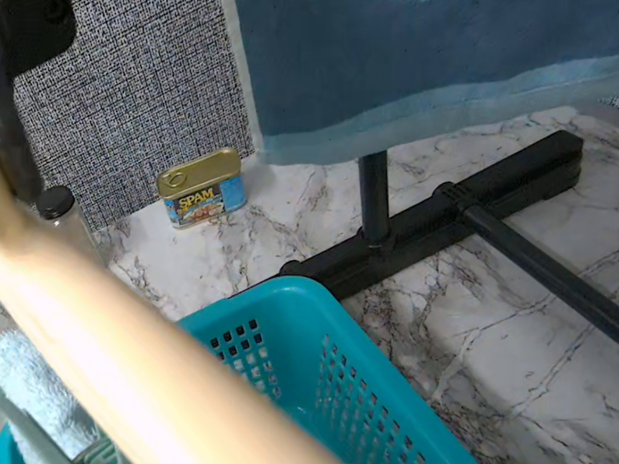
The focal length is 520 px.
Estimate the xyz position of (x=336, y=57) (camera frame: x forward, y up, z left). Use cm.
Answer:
(31.1, 8.6, -0.9)

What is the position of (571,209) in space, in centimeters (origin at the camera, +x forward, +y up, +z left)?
(57.9, 1.3, -21.4)

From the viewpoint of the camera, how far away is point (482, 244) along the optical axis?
55.7 cm

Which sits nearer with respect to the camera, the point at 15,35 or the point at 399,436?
the point at 15,35

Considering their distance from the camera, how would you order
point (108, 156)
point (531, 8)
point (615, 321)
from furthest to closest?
point (108, 156), point (615, 321), point (531, 8)

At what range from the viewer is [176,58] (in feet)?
2.201

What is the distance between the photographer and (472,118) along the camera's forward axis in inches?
13.62

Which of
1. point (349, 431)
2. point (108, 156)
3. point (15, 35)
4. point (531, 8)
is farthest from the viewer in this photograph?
point (108, 156)

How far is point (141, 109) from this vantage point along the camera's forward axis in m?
0.678

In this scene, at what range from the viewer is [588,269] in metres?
0.528

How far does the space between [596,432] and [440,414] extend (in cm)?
9.0

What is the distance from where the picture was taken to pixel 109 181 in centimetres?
70.0

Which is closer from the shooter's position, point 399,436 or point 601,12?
point 601,12

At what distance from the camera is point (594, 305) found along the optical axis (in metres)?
0.470

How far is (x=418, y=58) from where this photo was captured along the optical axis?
12.59 inches

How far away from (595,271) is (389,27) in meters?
0.311

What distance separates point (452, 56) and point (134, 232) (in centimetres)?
44.1

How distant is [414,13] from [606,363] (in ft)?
0.954

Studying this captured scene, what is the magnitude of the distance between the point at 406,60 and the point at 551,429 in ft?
0.868

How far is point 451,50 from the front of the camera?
0.318m

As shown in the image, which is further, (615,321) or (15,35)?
(615,321)

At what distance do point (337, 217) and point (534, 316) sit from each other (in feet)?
0.660

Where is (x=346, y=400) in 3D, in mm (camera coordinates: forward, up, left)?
(386, -110, -22)
